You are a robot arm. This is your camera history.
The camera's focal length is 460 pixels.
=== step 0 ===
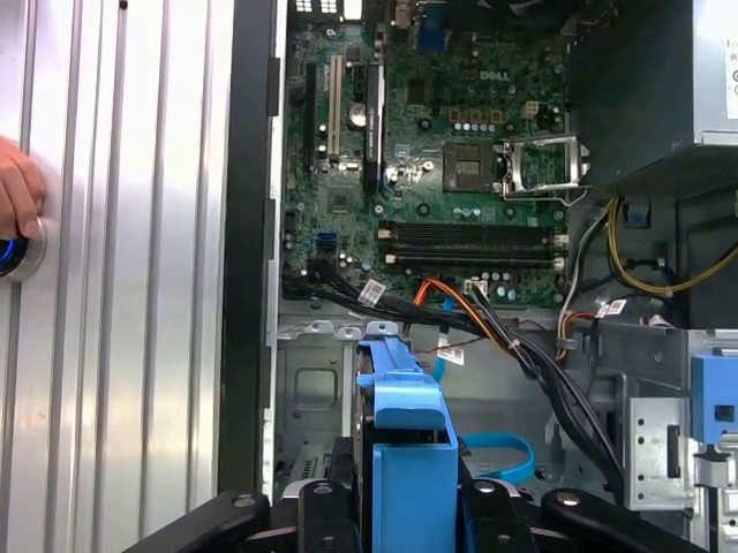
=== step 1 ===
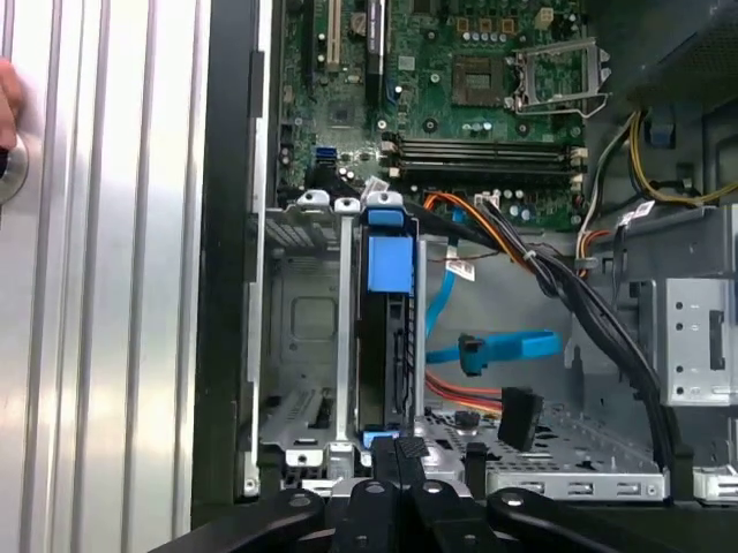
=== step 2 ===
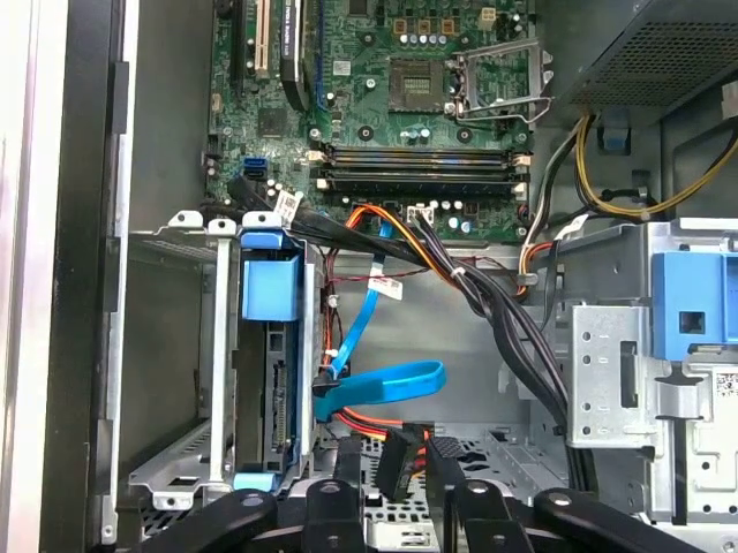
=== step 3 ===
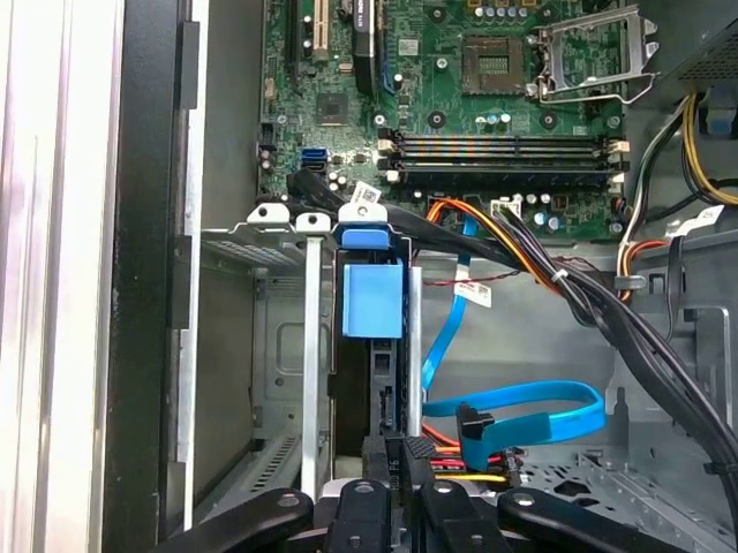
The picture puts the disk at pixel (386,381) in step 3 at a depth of 16.5 cm.
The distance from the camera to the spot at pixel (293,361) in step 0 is 39.8 cm.
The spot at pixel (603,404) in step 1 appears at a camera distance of 33.4 cm.
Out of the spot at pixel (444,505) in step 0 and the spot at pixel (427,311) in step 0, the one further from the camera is the spot at pixel (427,311) in step 0.
